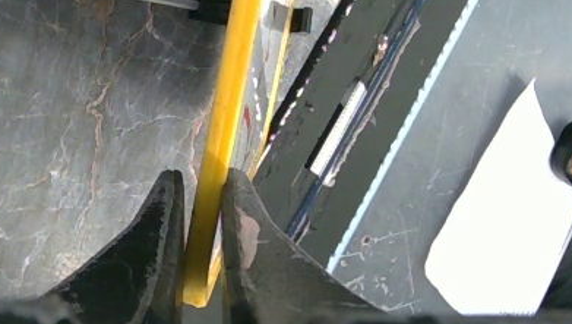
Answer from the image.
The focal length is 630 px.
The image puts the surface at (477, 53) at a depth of 536 mm.
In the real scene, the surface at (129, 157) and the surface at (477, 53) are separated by 337 mm, point to point.
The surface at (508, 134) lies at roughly 620 mm from the camera.
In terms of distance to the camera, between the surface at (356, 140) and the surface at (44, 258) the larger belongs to the surface at (356, 140).
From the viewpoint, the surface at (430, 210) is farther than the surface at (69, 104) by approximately 277 mm.
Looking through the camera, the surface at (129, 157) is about 310 mm away.
